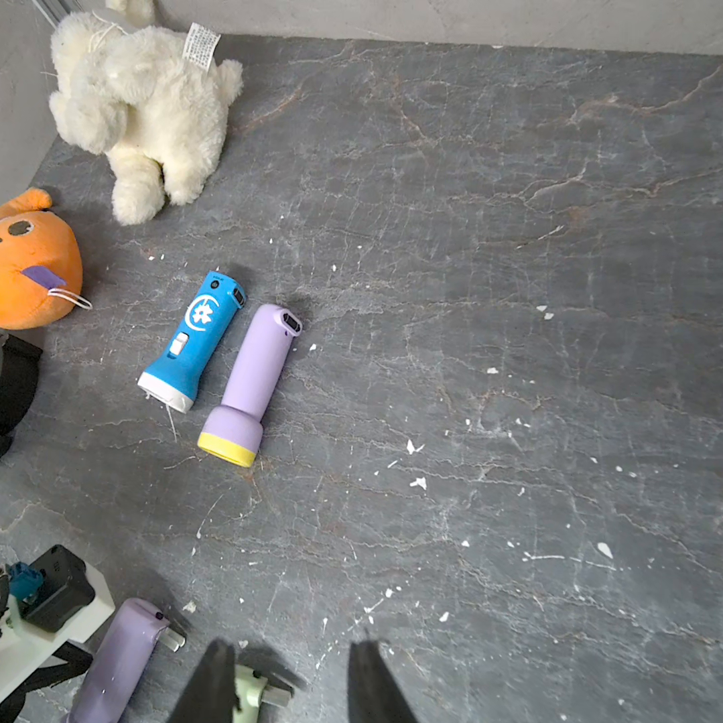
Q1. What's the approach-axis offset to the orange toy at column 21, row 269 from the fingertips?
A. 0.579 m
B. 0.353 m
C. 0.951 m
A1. B

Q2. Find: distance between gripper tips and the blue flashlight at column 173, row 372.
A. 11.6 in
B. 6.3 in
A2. A

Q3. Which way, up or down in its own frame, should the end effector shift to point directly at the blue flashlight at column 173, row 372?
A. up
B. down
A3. B

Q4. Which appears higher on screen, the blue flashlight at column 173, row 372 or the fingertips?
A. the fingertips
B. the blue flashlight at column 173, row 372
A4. B

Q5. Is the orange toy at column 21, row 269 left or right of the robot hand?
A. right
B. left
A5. B

